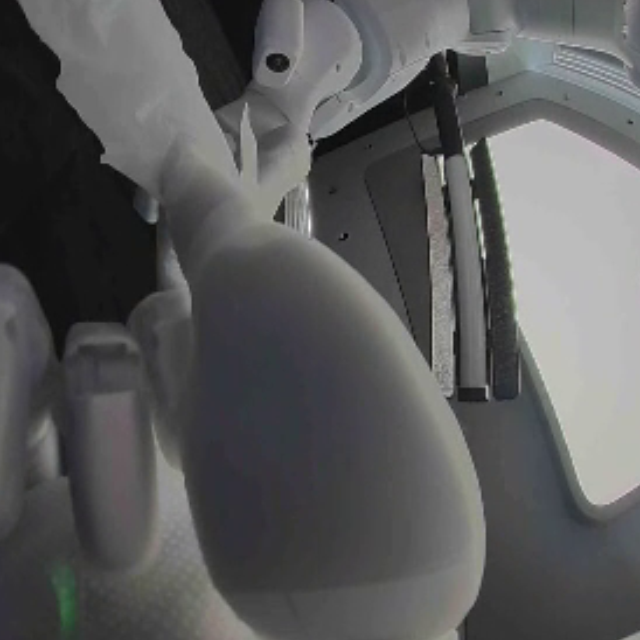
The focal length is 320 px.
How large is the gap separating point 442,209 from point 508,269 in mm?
147

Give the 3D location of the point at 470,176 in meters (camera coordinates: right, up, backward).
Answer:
(0.287, 0.202, -0.543)

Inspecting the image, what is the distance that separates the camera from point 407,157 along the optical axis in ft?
7.189

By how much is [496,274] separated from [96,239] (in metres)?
0.819

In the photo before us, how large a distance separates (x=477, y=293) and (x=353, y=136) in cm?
233.6

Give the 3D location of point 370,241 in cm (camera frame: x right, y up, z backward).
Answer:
(30.8, 36.8, -188.9)

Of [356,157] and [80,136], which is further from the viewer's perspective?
[356,157]

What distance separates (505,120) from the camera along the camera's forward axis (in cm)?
211.2

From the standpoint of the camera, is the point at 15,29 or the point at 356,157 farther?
the point at 356,157

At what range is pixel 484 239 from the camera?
20.10 inches

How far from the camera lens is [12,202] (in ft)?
1.259

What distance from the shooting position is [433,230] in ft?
1.769

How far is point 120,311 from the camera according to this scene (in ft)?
2.120

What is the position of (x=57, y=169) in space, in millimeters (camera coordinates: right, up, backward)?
(-570, 271, -498)

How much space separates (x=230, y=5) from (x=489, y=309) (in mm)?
2400

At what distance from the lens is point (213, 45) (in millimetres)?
1618

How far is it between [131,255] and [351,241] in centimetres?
141.5

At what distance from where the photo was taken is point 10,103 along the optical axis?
36.9 cm

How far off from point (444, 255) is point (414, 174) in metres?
1.763

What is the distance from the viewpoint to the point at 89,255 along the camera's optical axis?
1.885 feet
